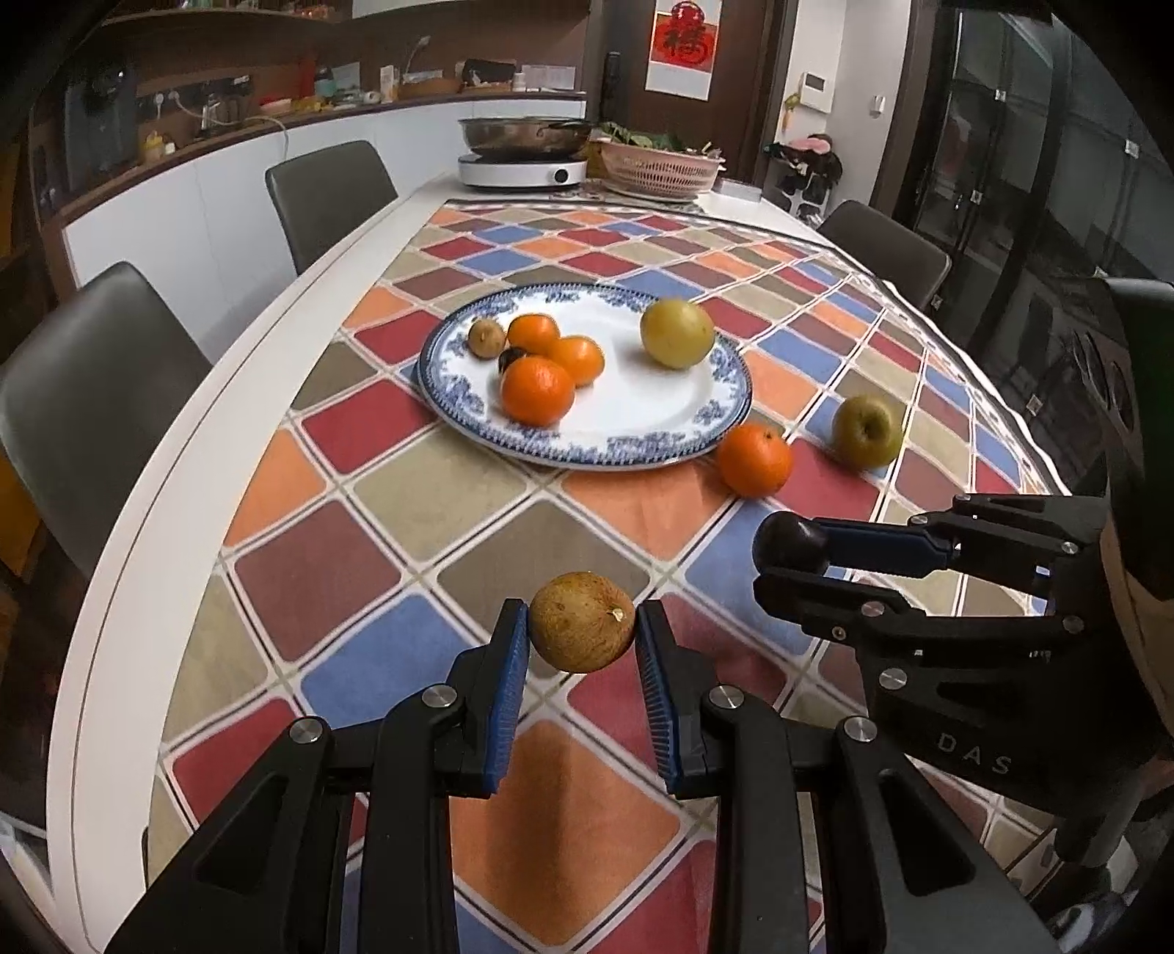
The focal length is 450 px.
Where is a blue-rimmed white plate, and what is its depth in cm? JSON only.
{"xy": [661, 417], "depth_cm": 26.0}
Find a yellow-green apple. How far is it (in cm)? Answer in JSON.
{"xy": [677, 330], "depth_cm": 26.6}
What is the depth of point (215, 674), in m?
0.137
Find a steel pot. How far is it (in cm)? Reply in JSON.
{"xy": [519, 137], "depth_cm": 58.9}
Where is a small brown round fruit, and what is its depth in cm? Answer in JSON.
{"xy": [582, 621], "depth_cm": 10.2}
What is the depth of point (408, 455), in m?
0.229
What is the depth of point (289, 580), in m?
0.173
